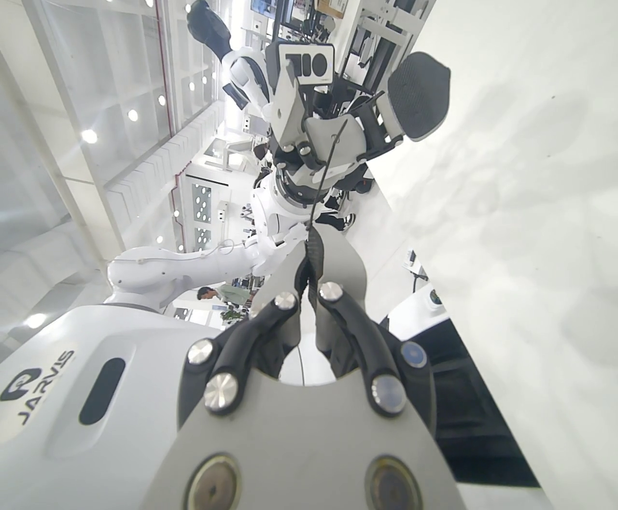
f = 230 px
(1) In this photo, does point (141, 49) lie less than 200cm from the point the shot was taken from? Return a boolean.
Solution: false
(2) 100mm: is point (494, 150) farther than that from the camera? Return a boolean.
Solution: true
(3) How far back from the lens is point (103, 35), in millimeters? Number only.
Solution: 3508
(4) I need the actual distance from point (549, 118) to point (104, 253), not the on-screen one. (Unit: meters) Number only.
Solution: 6.354
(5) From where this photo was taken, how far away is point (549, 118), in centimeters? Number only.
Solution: 18.9
